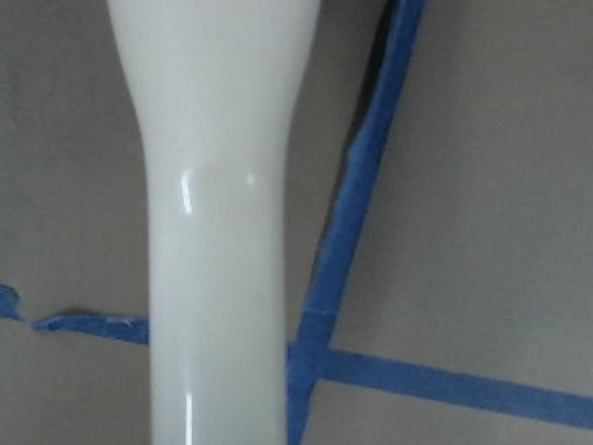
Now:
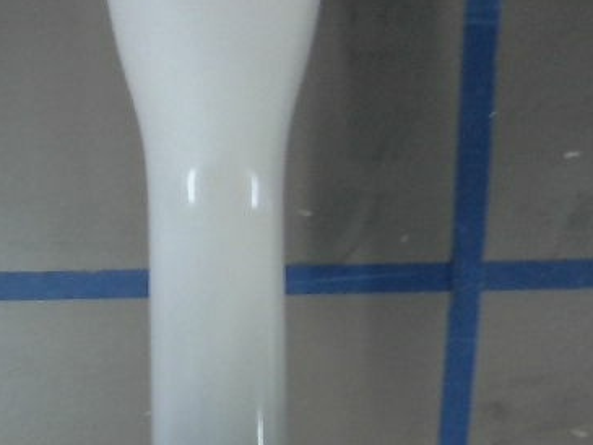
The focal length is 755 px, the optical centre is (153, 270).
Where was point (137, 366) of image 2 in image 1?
out of view
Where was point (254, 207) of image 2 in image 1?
moved
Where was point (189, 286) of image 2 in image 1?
moved
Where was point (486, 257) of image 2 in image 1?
out of view
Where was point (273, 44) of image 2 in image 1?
moved
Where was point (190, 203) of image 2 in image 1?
moved
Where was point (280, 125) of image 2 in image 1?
moved
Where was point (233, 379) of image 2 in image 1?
moved
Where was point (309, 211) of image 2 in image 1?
out of view
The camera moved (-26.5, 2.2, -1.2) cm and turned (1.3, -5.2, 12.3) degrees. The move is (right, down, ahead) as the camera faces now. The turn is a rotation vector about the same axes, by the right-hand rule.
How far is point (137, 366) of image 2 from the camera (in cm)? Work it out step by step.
Match in image 1: out of view, so can't triangulate
Estimated depth ≈ 25.1 cm
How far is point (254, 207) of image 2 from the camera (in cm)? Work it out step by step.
Match in image 1: it moved, so can't triangulate
Estimated depth ≈ 11.9 cm
